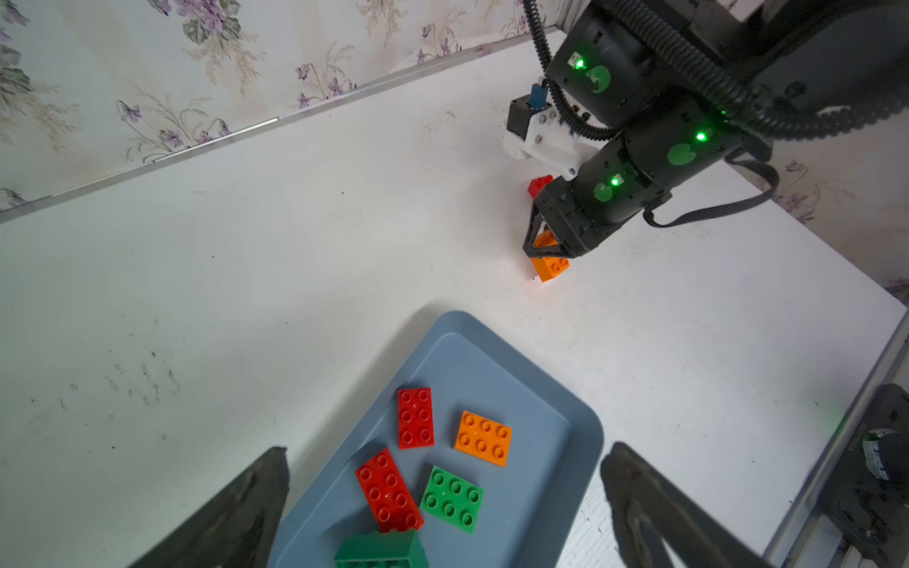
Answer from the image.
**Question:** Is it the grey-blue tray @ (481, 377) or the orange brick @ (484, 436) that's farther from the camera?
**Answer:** The grey-blue tray sits farther back.

